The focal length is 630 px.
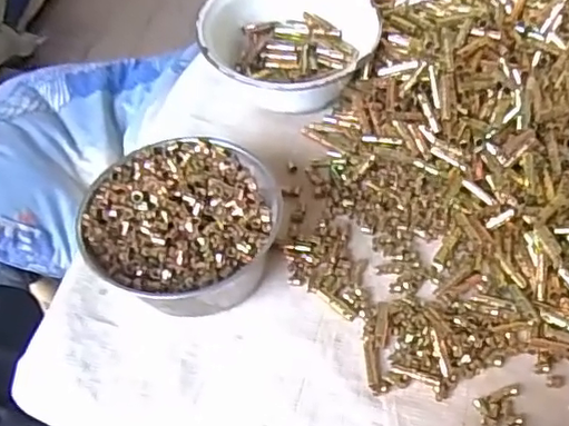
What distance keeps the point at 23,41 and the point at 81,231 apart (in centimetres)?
145.0

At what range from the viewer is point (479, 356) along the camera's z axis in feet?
1.580

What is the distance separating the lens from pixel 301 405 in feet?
1.571

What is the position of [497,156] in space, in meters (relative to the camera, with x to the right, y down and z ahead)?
(0.201, -0.052, 0.590)

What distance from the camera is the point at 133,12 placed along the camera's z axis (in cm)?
193.1

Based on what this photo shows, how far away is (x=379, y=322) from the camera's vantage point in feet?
1.686

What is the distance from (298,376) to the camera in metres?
0.495

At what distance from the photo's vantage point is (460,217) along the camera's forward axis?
566 millimetres

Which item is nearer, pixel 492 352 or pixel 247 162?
pixel 492 352

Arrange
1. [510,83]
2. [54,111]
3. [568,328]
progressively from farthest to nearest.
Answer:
[54,111] → [510,83] → [568,328]

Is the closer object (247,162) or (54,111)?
(247,162)

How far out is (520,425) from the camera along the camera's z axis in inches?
17.20

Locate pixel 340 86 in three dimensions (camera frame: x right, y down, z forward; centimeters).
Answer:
(6.0, -12.5, 67.4)

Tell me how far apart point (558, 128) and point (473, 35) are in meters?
0.133

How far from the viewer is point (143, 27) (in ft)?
6.186

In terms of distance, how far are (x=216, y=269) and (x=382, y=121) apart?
229mm

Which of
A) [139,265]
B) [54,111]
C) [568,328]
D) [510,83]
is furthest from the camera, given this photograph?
[54,111]

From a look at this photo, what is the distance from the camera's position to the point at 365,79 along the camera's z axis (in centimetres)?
65.7

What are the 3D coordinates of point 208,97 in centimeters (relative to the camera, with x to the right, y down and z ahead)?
(-7.4, -11.5, 70.4)

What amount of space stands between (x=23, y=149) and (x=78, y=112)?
0.095 metres

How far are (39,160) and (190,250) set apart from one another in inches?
15.19

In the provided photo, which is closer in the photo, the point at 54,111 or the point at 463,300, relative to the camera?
the point at 463,300

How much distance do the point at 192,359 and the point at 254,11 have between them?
1.315ft
